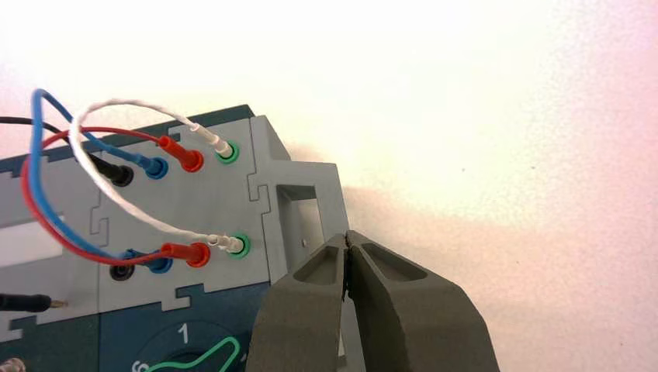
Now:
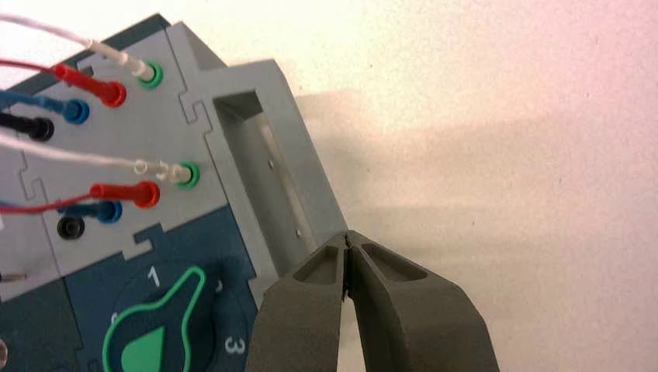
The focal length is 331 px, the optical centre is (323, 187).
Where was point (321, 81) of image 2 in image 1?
[496, 175]
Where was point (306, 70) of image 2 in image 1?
[483, 162]
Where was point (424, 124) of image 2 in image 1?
[590, 239]
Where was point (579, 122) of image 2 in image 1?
out of view
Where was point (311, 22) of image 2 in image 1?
[494, 123]
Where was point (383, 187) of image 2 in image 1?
[543, 287]
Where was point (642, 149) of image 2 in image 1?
out of view
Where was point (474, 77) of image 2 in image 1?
[645, 209]
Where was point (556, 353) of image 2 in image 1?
out of view
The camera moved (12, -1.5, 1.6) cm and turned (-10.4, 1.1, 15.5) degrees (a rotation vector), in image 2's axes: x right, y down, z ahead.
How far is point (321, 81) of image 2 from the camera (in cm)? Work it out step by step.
In image 1: (496, 175)
Lens distortion: small
Corrected for the turn = (496, 175) rotated by (10.4, -1.1, -15.5) degrees = (476, 68)
Parallax in x = 476 - 321 = 155 px
Pixels from centre = 476 - 323 = 153 px
Depth = (focal length · move right - pixels from centre · move ahead) / parallax = (331 · 12 - 153 · 1.6) / 155 = (3972 - 244.8) / 155 = 3727.2 / 155 = 24.0 cm
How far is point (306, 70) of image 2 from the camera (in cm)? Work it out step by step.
In image 1: (483, 162)
Lens distortion: small
Corrected for the turn = (483, 162) rotated by (10.4, -1.1, -15.5) degrees = (461, 58)
Parallax in x = 461 - 306 = 155 px
Pixels from centre = 461 - 323 = 138 px
Depth = (focal length · move right - pixels from centre · move ahead) / parallax = (331 · 12 - 138 · 1.6) / 155 = (3972 - 220.8) / 155 = 3751.2 / 155 = 24.2 cm
